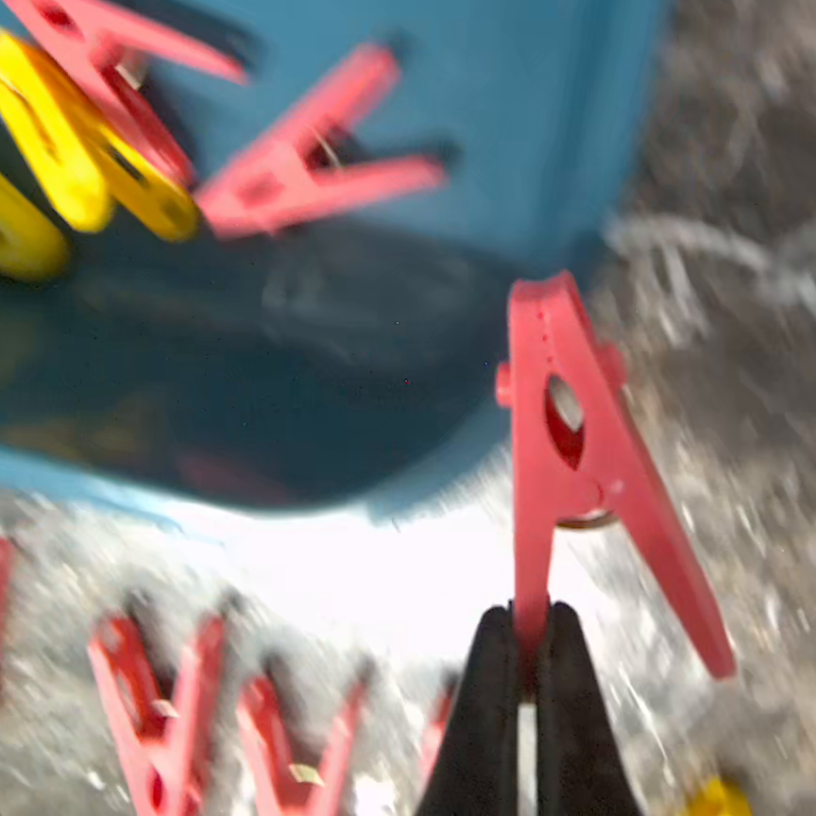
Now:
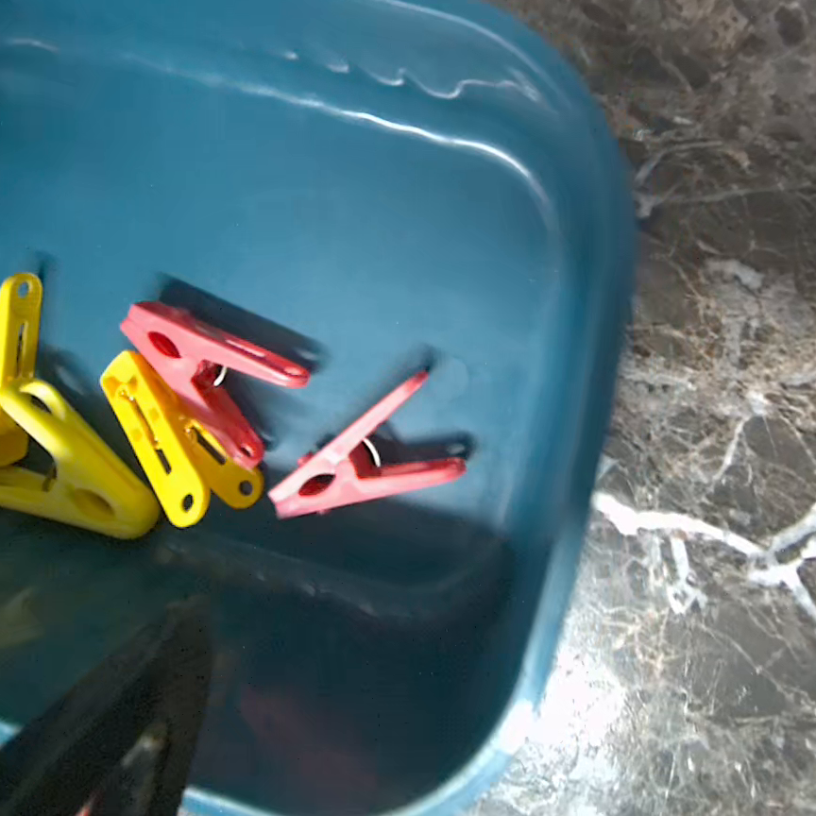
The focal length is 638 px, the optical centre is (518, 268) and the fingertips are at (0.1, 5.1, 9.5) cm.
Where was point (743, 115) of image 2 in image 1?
out of view
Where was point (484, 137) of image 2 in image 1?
out of view
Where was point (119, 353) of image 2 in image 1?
out of view
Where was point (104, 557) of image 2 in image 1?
[4, 304]
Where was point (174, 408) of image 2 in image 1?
[71, 99]
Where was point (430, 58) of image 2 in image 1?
out of view
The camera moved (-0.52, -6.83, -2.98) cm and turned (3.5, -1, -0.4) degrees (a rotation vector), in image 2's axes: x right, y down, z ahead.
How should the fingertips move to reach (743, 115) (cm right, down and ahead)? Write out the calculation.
Match in image 1: out of view, so can't triangulate
Depth by eye ≈ 18.4 cm
Right of the camera ≈ 6.5 cm
Down from the camera ≈ -4.1 cm
Offset = (right, down, depth) - fingertips = (6.5, -4.1, 18.4) - (0.1, 5.1, 9.5) = (6.4, -9.2, 8.9) cm
Is that point where the fingertips would close? no
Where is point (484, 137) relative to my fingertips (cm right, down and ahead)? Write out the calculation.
Match in image 1: out of view, so can't triangulate
Depth by eye ≈ 18.7 cm
Right of the camera ≈ -1.0 cm
Down from the camera ≈ -3.6 cm
Offset = (right, down, depth) - fingertips = (-1.0, -3.6, 18.7) - (0.1, 5.1, 9.5) = (-1.1, -8.7, 9.2) cm
Is that point where the fingertips would close? no
